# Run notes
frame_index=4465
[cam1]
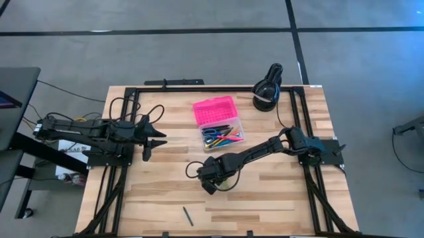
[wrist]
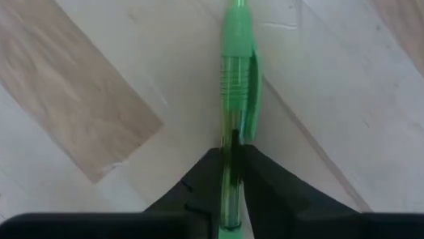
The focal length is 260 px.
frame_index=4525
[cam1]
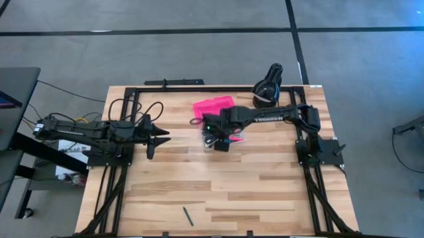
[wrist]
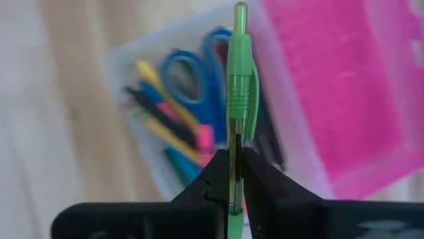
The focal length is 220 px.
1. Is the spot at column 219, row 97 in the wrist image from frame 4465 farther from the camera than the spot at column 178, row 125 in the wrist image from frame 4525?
no
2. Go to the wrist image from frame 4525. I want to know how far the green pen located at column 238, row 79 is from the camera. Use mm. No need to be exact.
roughly 94 mm
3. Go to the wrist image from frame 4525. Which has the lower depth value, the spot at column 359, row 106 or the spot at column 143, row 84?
the spot at column 143, row 84
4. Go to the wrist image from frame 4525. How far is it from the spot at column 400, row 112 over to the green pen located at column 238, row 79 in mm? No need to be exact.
roughly 241 mm
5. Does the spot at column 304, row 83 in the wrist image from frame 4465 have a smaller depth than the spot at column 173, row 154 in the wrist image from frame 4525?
yes
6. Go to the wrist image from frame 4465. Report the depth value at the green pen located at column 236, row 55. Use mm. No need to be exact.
roughly 89 mm
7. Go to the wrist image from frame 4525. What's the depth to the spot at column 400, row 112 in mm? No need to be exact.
roughly 234 mm
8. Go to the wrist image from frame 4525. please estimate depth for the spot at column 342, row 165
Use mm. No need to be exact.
roughly 236 mm
